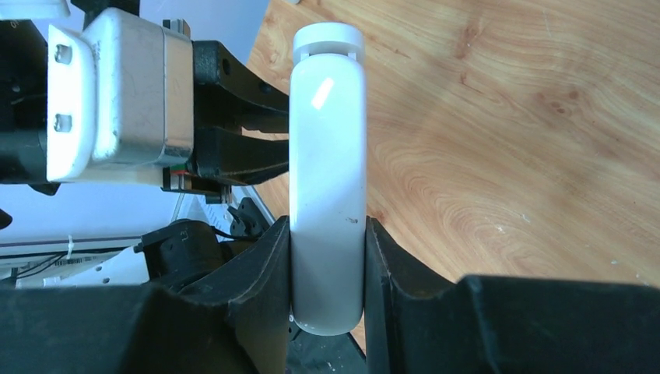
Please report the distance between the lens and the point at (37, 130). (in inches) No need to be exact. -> 7 in.
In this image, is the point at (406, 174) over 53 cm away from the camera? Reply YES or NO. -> NO.
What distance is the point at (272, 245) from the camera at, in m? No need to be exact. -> 0.11 m.
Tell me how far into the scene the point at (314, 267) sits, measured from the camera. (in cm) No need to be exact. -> 12 cm.
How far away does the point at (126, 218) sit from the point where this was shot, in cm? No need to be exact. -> 64 cm.
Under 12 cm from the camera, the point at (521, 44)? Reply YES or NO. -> NO.
